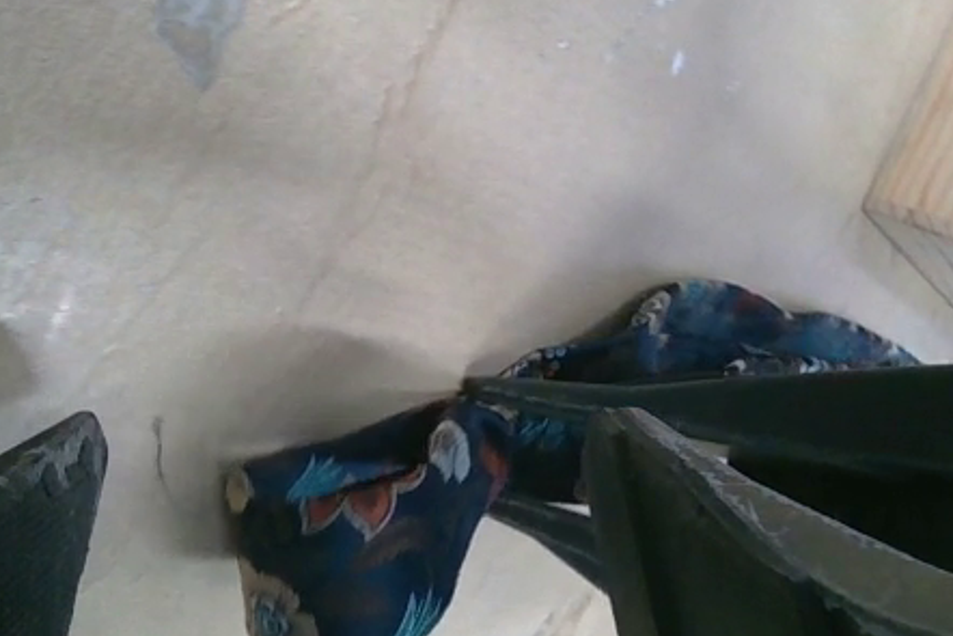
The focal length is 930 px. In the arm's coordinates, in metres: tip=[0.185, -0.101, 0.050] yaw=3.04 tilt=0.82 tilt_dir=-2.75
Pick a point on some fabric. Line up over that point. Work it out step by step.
Fabric: pixel (361, 505)
Where the gripper would land: (212, 326)
Offset right in the picture ~ 0.011 m
Offset up in the picture ~ -0.030 m
Picture right, in the arm's axes = (cos(yaw), sin(yaw)) = (cos(3.04), sin(3.04)) = (-0.995, 0.101)
Picture up, in the arm's axes = (-sin(yaw), cos(yaw)) = (-0.101, -0.995)
Move = offset right * picture right + offset up * picture up = 0.011 * (-0.995, 0.101) + (-0.030) * (-0.101, -0.995) = (-0.008, 0.031) m
Target = tip + move = (0.185, -0.101) + (-0.008, 0.031) = (0.177, -0.070) m
Length of the move = sqrt((-0.008)**2 + 0.031**2) = 0.032 m
Lined up already (within 0.02 m)? 0.032 >= 0.02, so no
